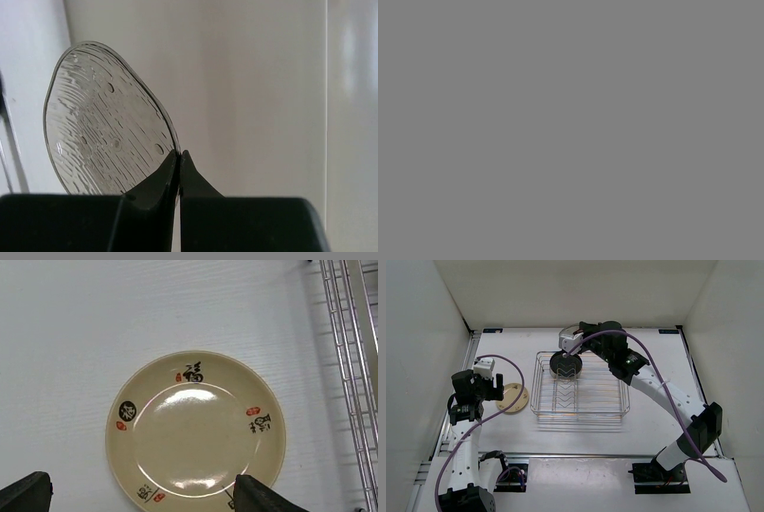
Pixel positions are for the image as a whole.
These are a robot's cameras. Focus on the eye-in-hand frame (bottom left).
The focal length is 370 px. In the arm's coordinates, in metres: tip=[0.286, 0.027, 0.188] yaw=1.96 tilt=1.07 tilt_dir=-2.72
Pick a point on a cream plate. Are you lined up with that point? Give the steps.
Cream plate: at (195, 438)
Where the gripper would land if lowered straight down: (163, 497)
Error right in the picture: about 0.030 m
Error up in the picture: about 0.052 m
Picture right, in the arm's axes = (cos(yaw), sin(yaw)) = (cos(1.96), sin(1.96)) = (-0.379, 0.925)
Picture up, in the arm's axes = (-sin(yaw), cos(yaw)) = (-0.925, -0.379)
Move = error right * picture right + error up * picture up = 0.030 * (-0.379, 0.925) + 0.052 * (-0.925, -0.379) = (-0.059, 0.008) m
Target = tip + move = (0.286, 0.027) + (-0.059, 0.008) = (0.227, 0.035) m
Distance to move = sqrt((-0.059)^2 + 0.008^2) = 0.060 m
Lined up (within 0.02 m)? 0.060 >= 0.02, so no
